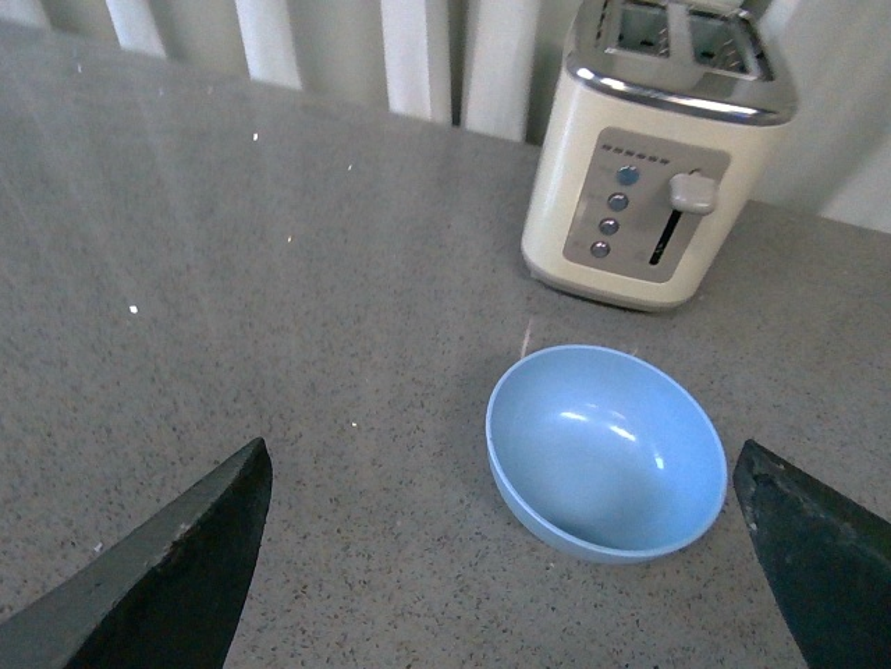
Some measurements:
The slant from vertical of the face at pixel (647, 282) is 2 degrees.
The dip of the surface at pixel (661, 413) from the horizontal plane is 70 degrees.
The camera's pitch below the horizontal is 44 degrees.
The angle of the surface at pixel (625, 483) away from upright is 73 degrees.
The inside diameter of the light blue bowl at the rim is 5.1 in.
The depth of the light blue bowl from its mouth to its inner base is 2.1 in.
